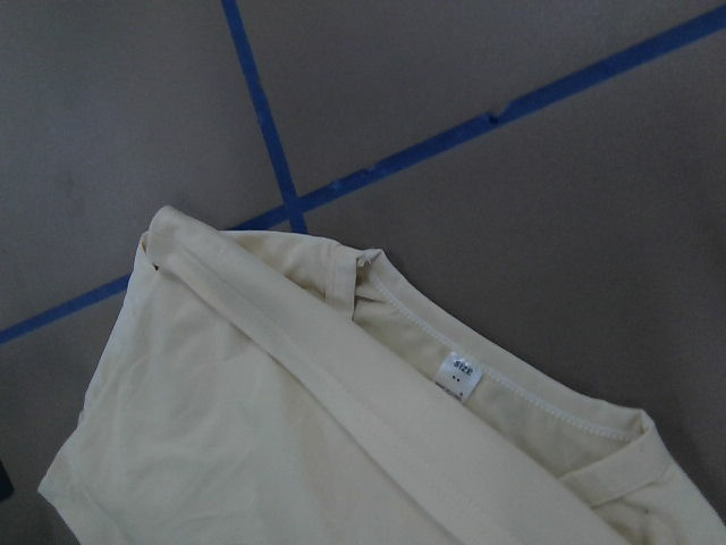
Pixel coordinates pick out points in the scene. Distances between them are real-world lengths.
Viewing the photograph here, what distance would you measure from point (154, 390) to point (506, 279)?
0.794ft

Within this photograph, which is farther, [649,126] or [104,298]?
[104,298]

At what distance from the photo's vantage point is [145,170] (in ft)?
1.20

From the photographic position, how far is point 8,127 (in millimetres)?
423

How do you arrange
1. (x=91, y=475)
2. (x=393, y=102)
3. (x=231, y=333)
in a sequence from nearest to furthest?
(x=393, y=102) < (x=231, y=333) < (x=91, y=475)

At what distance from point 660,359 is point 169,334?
0.29m

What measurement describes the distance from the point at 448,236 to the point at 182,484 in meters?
0.24

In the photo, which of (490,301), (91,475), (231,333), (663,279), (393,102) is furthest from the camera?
(91,475)

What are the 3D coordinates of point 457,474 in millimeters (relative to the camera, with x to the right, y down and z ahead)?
(48, 105, 271)

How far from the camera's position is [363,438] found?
289 millimetres

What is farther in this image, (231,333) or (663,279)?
(231,333)

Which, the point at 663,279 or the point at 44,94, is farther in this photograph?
the point at 44,94

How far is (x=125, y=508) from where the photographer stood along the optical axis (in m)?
0.37

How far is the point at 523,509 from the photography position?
10.20 inches

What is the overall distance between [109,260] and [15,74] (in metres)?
0.19

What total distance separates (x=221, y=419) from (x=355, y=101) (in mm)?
212

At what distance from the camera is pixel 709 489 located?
9.24 inches

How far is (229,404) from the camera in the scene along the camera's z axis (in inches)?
13.03

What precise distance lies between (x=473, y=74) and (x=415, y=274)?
110mm

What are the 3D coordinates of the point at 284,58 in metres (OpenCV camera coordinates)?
(-0.049, -0.130, 0.321)

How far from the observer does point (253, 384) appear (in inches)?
12.77

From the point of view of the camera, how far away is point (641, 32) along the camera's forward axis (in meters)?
0.25

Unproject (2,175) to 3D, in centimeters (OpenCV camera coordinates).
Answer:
(-29.3, -7.7, 42.4)
